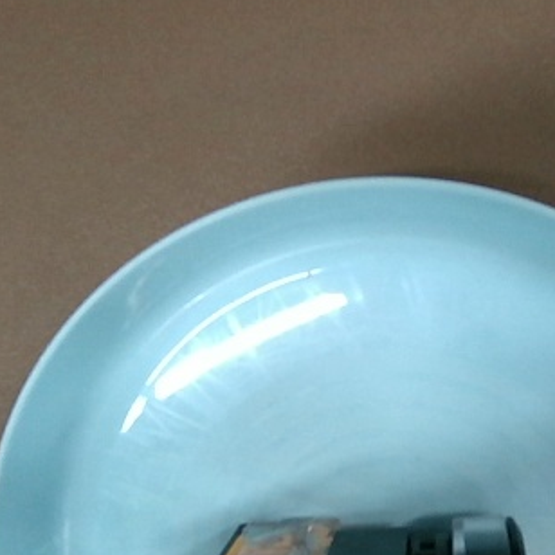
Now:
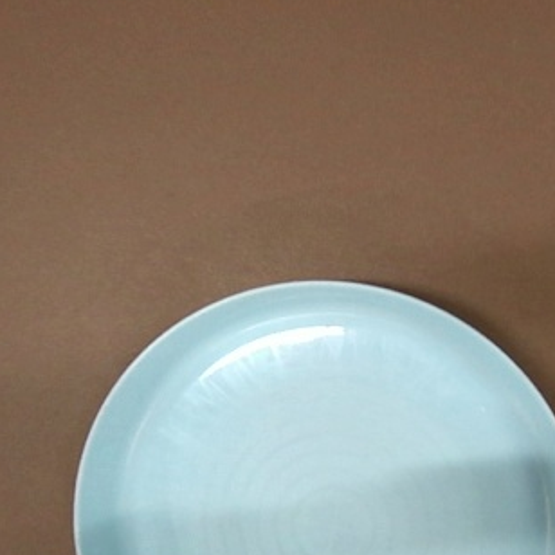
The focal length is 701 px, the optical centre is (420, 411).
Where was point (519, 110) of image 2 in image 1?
out of view
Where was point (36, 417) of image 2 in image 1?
out of view
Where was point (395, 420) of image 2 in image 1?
[450, 394]
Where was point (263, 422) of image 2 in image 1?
[249, 446]
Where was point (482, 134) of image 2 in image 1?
out of view
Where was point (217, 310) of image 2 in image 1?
[122, 288]
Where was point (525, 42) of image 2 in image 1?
out of view
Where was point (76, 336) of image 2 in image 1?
out of view
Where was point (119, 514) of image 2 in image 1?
out of view
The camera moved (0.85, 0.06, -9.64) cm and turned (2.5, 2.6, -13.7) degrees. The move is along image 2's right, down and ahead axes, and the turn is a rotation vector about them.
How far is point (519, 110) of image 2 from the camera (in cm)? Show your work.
Same point in image 1: out of view, so can't triangulate
Depth ≈ 24.0 cm
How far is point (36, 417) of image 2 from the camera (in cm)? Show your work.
Same point in image 1: out of view, so can't triangulate
Depth ≈ 26.8 cm
